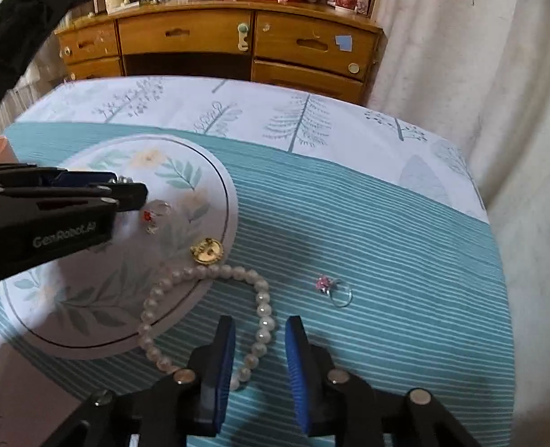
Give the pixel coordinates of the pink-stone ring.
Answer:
[332, 289]

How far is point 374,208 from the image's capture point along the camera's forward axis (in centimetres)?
20.4

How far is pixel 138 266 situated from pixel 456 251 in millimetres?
234

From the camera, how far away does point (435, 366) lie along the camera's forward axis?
0.427 feet

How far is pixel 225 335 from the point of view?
9.5 cm

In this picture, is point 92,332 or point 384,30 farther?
point 384,30

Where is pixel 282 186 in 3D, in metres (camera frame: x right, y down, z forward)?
(0.006, -0.028, 0.206)

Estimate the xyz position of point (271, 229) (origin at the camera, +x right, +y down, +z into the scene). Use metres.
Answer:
(-0.002, 0.004, 0.180)

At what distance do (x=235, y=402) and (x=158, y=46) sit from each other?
0.982 m

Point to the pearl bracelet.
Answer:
(264, 315)

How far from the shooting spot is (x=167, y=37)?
0.689 metres

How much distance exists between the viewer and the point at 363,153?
0.818 feet

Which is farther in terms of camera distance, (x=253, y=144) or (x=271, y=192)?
(x=253, y=144)

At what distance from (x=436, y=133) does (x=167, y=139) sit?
1.420 ft

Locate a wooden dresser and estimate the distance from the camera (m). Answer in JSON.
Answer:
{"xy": [223, 42], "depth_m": 0.692}

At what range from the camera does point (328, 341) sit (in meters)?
0.137

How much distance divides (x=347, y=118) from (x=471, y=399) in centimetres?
29.1

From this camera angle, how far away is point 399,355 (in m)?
0.134

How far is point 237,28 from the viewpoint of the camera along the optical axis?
25.61 inches

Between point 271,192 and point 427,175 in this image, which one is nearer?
point 271,192
